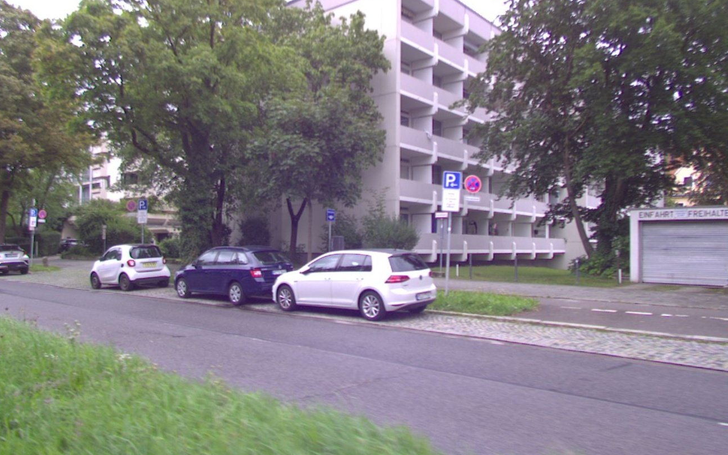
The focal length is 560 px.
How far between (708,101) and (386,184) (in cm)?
1359

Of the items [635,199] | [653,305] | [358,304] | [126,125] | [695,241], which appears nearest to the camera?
[358,304]

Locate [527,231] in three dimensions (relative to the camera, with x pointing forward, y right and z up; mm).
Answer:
(41347, 11819, -246)

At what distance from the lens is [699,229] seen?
65.6 feet

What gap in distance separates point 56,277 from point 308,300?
19.0 meters

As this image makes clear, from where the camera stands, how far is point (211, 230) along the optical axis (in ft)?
69.3

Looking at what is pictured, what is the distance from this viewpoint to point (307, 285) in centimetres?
1270

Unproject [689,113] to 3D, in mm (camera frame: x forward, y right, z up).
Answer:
(20216, 11420, 3900)

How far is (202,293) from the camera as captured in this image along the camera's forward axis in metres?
15.3

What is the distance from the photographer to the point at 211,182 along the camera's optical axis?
2165 cm

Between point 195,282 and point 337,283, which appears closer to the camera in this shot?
point 337,283

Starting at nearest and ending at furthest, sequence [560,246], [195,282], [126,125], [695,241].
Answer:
1. [195,282]
2. [126,125]
3. [695,241]
4. [560,246]

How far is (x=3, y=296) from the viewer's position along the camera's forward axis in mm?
16020

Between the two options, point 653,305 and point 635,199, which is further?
point 635,199

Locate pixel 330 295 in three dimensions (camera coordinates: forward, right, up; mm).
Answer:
(12238, -738, -1439)

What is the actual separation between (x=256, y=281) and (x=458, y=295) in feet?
16.6

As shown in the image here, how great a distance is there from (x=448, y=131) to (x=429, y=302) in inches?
926

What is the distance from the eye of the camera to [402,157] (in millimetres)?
30788

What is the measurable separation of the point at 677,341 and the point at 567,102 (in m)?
17.1

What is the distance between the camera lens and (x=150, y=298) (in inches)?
634

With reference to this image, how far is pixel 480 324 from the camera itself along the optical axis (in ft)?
36.3

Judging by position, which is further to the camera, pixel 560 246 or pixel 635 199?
pixel 560 246

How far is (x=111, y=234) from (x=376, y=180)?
22.9 meters
